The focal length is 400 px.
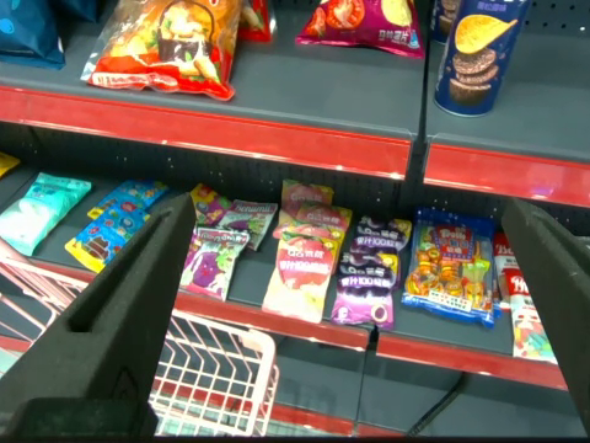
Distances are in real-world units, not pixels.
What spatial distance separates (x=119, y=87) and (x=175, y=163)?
1.567 feet

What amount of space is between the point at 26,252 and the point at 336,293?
0.641 meters

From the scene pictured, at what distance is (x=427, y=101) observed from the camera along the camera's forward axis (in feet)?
1.461

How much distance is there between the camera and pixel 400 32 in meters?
0.496

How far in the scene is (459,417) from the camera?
98.3 cm

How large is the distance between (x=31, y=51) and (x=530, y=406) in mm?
1238

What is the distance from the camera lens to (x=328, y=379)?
105.4 cm

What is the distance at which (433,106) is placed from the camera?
1.427 ft

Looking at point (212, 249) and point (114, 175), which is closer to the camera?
point (212, 249)

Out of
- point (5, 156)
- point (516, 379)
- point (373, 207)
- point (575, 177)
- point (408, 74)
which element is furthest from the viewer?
point (5, 156)

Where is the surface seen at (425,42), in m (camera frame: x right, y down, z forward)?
(0.175, -0.238, 0.530)

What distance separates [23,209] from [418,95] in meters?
0.880

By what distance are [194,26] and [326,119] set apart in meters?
0.179

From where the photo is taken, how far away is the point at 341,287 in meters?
0.737

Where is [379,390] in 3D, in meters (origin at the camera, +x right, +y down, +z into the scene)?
(0.221, 0.439, 1.031)

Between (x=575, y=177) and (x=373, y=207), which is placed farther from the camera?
(x=373, y=207)

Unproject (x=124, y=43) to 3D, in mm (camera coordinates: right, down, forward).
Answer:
(-188, -197, 466)

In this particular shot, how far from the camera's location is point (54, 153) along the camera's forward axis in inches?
41.20

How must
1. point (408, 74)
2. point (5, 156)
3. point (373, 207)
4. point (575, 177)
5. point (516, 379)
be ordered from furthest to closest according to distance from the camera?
1. point (5, 156)
2. point (373, 207)
3. point (516, 379)
4. point (408, 74)
5. point (575, 177)

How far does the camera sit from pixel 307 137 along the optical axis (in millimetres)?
416

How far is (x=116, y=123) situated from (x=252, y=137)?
162 mm

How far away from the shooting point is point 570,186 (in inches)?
14.61

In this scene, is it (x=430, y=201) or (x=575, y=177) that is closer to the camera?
(x=575, y=177)
